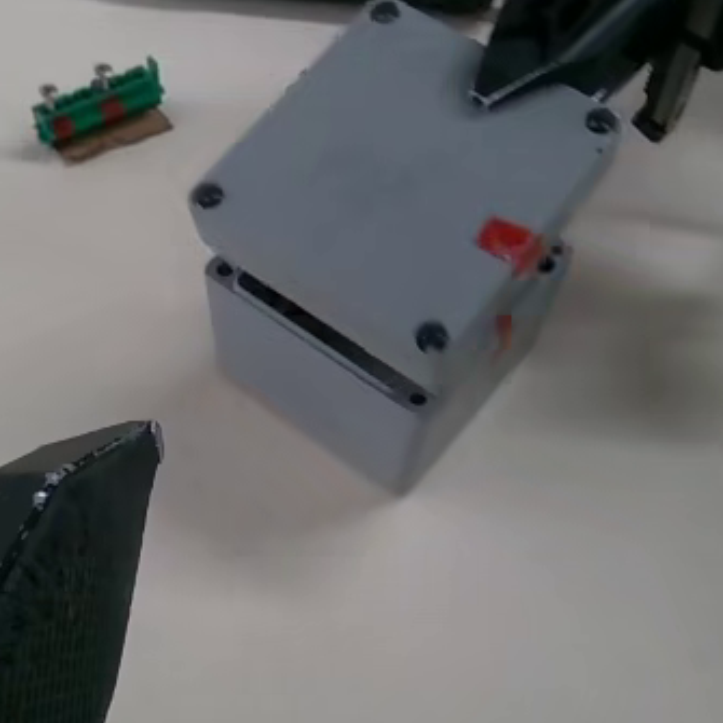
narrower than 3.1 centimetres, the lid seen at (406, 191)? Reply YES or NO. NO
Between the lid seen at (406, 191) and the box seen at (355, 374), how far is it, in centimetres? The distance is about 4.3 centimetres.
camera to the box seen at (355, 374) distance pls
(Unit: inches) It's roughly 7.8 inches from the lens.
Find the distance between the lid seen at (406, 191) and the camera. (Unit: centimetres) The lid seen at (406, 191) sits about 19.1 centimetres away.
